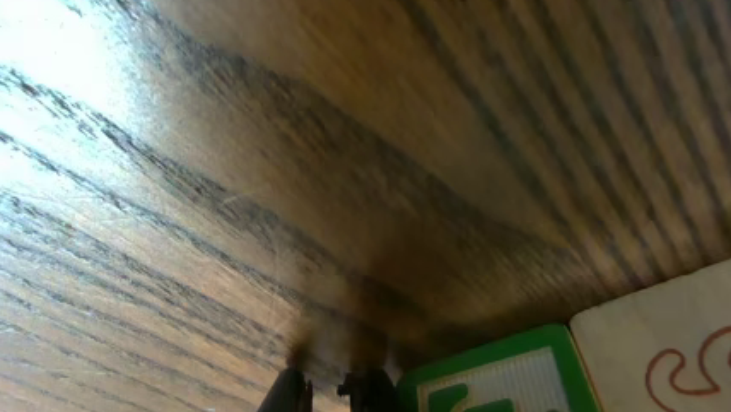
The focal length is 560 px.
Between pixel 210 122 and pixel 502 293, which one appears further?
pixel 502 293

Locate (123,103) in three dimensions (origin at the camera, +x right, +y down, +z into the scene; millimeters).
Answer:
(-26, -11, 59)

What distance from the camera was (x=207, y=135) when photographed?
6.2 cm

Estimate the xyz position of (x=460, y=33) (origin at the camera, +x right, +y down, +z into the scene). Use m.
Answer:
(0.009, -0.017, 0.056)

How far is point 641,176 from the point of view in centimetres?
6.9

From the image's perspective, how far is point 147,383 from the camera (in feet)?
0.314

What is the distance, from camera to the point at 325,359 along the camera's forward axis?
0.302 ft

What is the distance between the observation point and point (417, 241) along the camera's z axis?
0.246 feet

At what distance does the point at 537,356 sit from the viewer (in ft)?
0.276

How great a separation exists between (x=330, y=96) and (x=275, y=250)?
25 mm

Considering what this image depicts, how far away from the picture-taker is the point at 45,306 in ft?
0.265

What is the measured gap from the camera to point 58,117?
0.059m

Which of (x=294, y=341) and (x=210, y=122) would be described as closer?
(x=210, y=122)

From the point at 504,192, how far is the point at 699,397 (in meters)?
0.037

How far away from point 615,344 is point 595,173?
0.094 feet

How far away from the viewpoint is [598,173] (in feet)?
0.224

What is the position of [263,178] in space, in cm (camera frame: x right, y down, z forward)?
(-1.2, -0.3, 6.7)

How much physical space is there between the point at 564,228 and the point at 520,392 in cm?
2.6

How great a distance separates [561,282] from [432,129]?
0.111ft

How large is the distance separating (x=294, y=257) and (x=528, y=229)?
0.031 metres

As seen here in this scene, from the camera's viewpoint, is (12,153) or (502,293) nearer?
(12,153)
